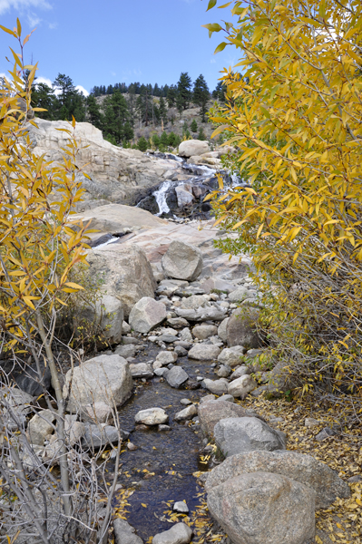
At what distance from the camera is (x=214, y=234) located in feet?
41.3

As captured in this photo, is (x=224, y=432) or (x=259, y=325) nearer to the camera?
(x=224, y=432)

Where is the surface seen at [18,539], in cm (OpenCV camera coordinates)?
(-106, 175, 241)

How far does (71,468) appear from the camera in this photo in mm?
2291

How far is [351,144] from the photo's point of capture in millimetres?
1780

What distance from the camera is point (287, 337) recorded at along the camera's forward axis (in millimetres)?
4027

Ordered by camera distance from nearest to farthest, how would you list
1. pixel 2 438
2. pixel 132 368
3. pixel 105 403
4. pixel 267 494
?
pixel 2 438
pixel 267 494
pixel 105 403
pixel 132 368

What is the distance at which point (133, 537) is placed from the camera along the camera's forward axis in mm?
2941

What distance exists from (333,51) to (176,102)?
63.2 meters

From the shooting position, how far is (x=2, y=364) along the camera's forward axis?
18.6 ft

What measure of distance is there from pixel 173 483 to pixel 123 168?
73.1ft

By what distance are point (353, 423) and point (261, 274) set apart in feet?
5.90

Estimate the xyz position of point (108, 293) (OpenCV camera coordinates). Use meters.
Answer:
(-1.58, 0.46, 8.06)

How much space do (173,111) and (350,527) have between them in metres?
67.9

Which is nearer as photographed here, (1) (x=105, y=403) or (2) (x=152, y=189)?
(1) (x=105, y=403)

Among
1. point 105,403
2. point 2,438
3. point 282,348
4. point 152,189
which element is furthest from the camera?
point 152,189

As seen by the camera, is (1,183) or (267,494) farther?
(267,494)

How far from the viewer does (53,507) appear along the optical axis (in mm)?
2699

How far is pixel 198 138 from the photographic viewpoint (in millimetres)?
42656

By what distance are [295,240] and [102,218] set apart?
1181 centimetres

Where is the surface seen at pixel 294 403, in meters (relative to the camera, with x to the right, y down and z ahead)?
(1.40, 1.62, 4.58)

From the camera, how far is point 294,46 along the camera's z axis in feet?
7.02

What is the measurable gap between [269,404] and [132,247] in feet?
18.4
